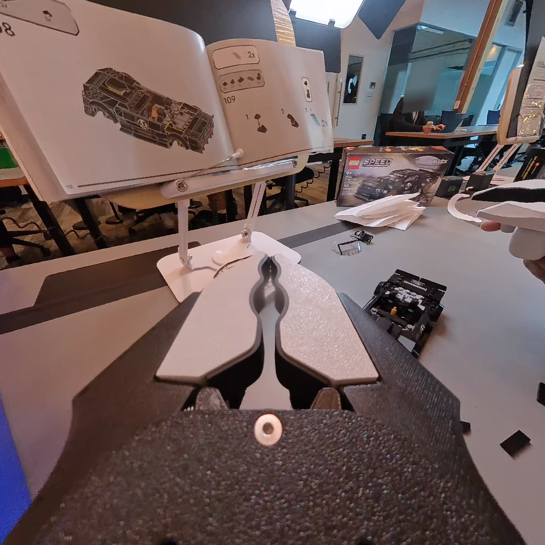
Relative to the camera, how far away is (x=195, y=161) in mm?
243

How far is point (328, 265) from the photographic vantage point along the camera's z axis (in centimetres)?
40.5

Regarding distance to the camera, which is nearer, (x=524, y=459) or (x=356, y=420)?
(x=356, y=420)

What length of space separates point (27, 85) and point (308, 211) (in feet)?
1.842

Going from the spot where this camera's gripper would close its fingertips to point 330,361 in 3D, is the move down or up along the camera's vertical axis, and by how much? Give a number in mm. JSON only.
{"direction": "down", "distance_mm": 36}

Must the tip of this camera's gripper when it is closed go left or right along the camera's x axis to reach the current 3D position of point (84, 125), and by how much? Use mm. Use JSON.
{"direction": "left", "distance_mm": 143}

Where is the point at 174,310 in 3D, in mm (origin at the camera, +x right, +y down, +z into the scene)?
(-36, 14, 85)

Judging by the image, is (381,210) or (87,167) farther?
(381,210)

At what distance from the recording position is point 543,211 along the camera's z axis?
0.199 metres

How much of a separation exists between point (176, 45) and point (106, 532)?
31.5 cm

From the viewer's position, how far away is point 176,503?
3.9cm

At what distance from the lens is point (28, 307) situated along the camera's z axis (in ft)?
1.053

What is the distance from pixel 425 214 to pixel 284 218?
1.241ft

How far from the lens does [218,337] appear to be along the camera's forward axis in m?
0.075

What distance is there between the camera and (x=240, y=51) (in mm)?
256

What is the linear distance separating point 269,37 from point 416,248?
423 mm

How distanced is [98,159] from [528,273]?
1.972 ft

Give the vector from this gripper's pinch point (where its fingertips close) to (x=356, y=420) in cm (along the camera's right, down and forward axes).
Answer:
(2.0, 4.2, -9.2)

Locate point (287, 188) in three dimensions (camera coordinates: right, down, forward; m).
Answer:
(0.043, -0.245, 0.664)

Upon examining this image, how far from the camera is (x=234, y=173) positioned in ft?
0.923

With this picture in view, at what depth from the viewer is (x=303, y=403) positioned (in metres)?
0.206

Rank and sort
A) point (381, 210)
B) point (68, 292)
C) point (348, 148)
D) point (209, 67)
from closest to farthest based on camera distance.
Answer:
point (209, 67), point (68, 292), point (381, 210), point (348, 148)

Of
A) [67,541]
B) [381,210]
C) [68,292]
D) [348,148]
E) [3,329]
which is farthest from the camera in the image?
[348,148]

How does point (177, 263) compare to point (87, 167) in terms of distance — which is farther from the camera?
point (177, 263)

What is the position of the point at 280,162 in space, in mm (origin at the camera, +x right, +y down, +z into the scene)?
(11, -161, 335)

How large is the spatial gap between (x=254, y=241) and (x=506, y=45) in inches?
318.34

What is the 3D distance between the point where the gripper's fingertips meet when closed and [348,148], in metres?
0.598
